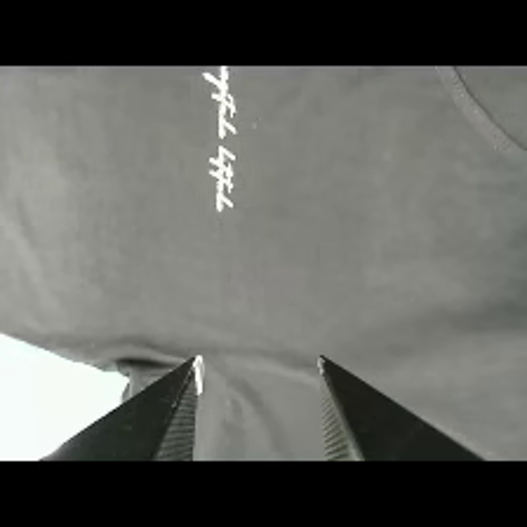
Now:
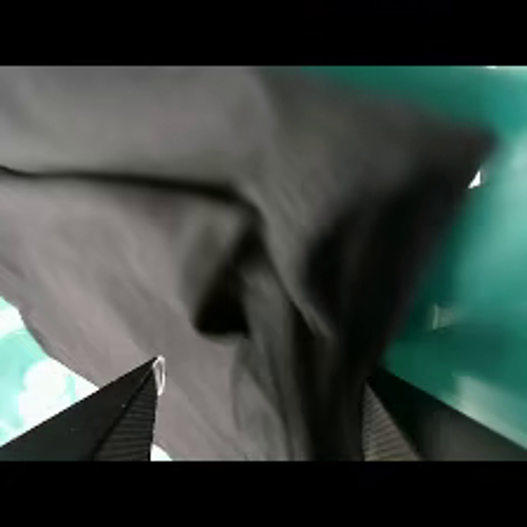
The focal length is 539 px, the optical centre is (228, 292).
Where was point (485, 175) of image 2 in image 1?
out of view
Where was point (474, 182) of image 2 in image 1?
out of view
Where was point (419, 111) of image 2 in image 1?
out of view
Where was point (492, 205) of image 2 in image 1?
out of view
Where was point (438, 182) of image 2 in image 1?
out of view
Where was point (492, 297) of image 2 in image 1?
out of view
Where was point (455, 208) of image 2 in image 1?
out of view
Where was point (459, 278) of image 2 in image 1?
out of view
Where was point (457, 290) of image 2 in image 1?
out of view
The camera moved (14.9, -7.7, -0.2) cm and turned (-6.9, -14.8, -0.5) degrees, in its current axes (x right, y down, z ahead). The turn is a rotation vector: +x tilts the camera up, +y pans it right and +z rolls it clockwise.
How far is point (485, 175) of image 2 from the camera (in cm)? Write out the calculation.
Same point in image 1: out of view, so can't triangulate
Estimated depth: about 12.5 cm
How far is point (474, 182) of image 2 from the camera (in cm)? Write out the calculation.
Same point in image 1: out of view, so can't triangulate
Estimated depth: about 12.6 cm
